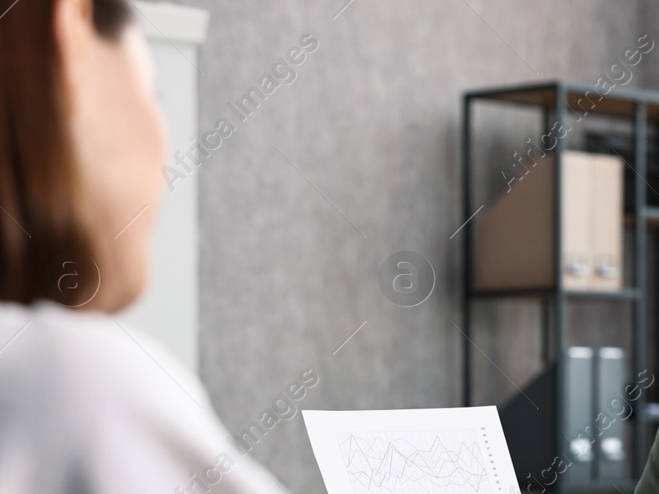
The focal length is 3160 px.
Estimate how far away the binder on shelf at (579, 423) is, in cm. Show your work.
Edges: (581, 346), (580, 481)
True size ≈ 31.7 cm
Size in the image = √((581 − 580)² + (481 − 346)²) = 135 px
Distance = focal length × true size / size in the image = 3160 × 31.7 / 135 = 742.0 cm
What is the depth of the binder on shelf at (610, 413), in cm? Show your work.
Edges: (609, 346), (609, 479)
True size ≈ 31.8 cm
Size in the image = 479 − 346 = 133 px
Distance = focal length × true size / size in the image = 3160 × 31.8 / 133 = 755.5 cm
